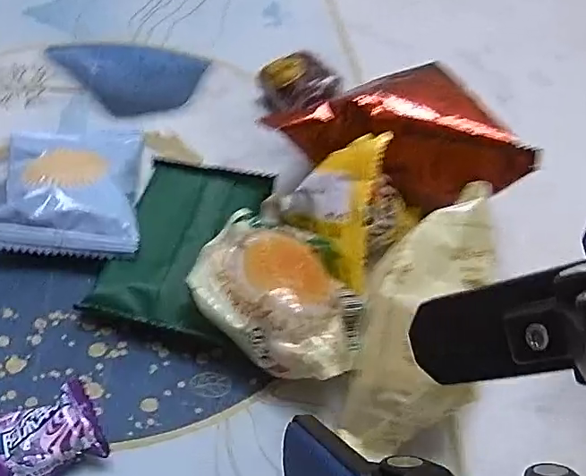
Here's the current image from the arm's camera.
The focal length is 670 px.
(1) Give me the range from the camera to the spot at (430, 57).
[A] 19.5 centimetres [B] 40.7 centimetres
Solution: B
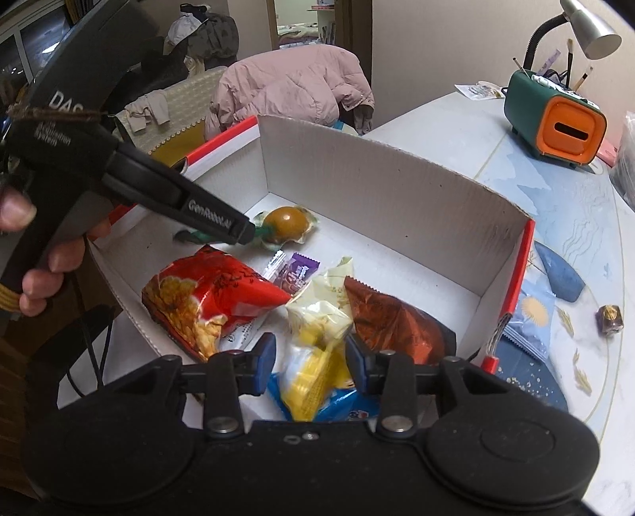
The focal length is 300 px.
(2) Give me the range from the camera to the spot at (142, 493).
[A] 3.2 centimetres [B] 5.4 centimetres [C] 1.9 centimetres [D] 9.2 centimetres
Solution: A
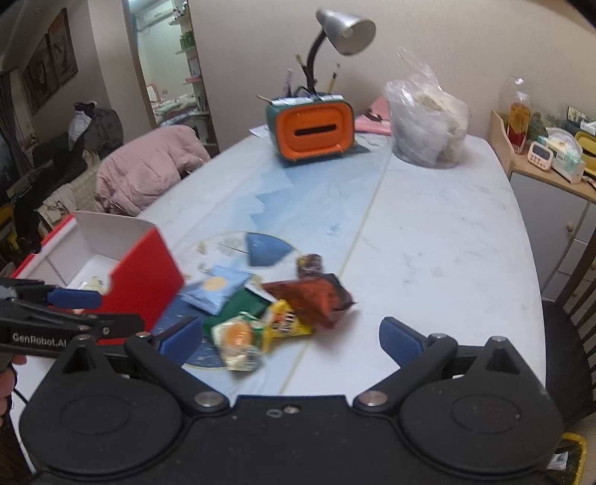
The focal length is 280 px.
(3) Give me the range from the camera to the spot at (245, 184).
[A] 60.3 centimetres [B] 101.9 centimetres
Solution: A
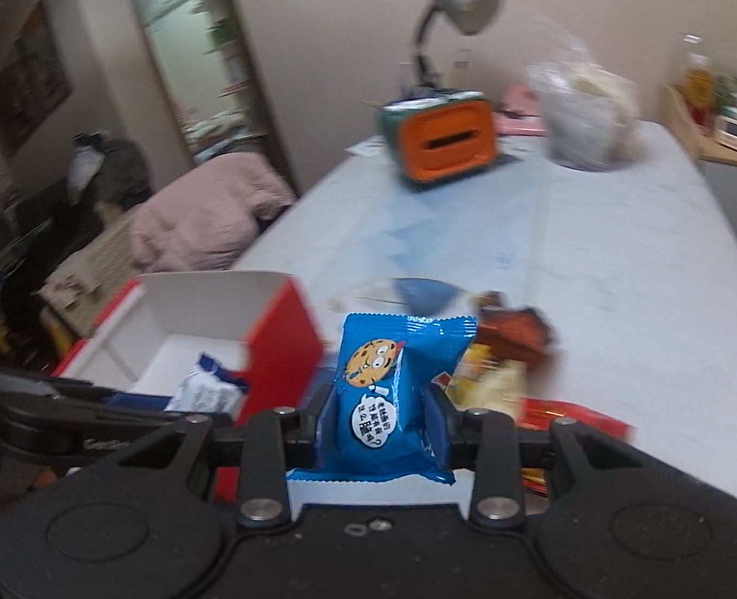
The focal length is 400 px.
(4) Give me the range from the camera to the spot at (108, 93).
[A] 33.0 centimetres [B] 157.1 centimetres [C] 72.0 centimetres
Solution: B
